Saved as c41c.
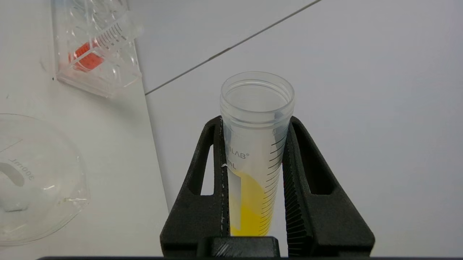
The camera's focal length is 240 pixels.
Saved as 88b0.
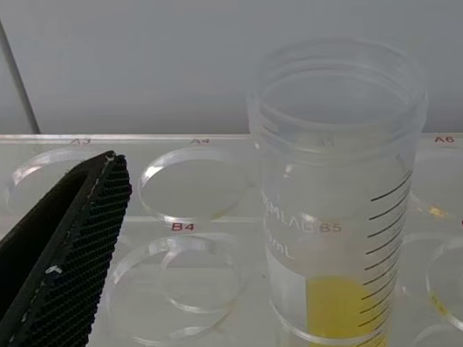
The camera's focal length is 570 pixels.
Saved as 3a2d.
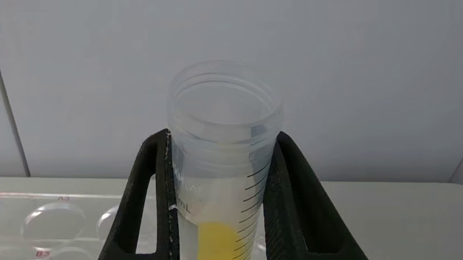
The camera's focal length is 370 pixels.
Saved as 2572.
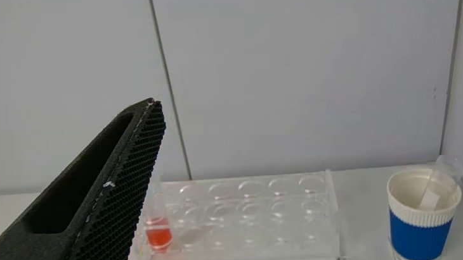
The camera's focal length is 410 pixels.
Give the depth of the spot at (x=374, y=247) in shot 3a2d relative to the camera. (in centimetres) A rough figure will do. 28 cm.
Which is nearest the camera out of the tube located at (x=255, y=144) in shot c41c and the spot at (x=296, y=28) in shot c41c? The tube located at (x=255, y=144) in shot c41c.
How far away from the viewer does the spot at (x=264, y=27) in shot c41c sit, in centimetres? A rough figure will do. 41 cm.
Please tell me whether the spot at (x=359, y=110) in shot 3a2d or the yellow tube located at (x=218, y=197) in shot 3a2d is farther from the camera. The spot at (x=359, y=110) in shot 3a2d.
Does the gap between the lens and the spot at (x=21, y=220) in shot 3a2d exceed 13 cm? Yes.
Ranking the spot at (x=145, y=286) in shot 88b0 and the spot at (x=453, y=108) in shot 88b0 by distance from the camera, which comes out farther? The spot at (x=453, y=108) in shot 88b0.
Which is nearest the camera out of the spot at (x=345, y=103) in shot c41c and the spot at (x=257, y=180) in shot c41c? The spot at (x=257, y=180) in shot c41c.
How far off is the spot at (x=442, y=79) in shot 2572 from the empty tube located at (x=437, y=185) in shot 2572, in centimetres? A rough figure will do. 20 cm.
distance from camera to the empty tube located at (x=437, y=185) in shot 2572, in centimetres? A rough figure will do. 43 cm.
